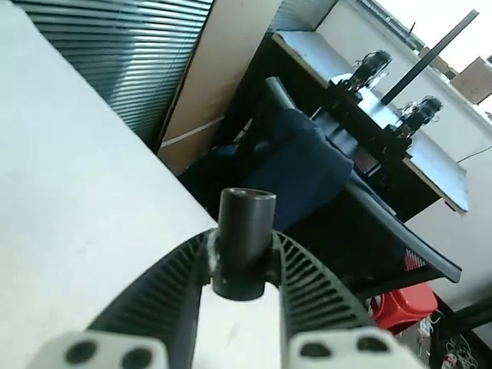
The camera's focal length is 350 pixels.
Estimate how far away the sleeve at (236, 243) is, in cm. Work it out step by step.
Actual size ≈ 2.3 cm
Edge pixels: (208, 241), (271, 247)
Apparent size = √((271 - 208)² + (247 - 241)²) = 63 px
Depth = focal length × actual size / apparent size = 350 × 2.3 / 63 = 12.8 cm
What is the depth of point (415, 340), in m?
2.058
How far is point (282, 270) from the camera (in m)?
0.108
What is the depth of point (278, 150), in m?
0.568
